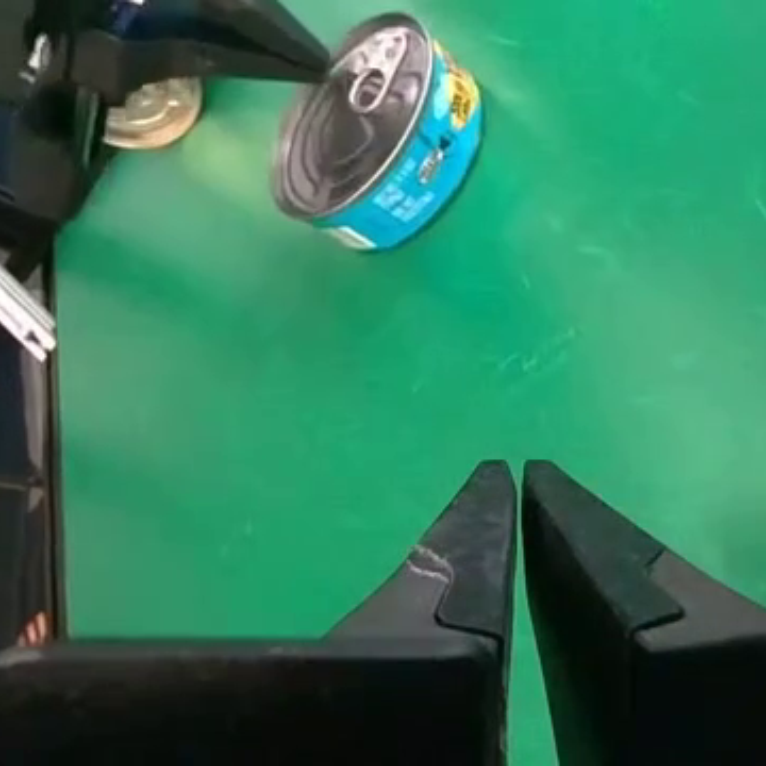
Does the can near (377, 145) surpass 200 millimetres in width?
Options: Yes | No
No
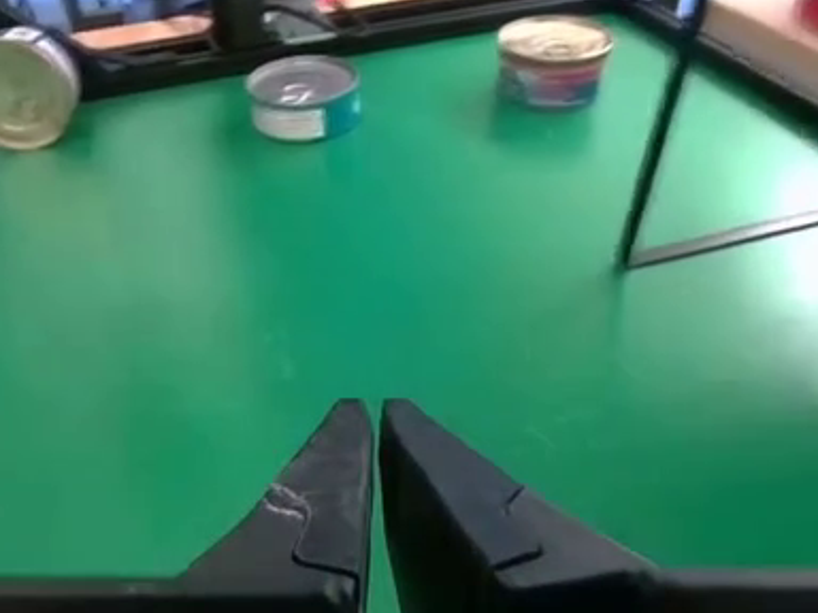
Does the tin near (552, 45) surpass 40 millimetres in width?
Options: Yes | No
Yes
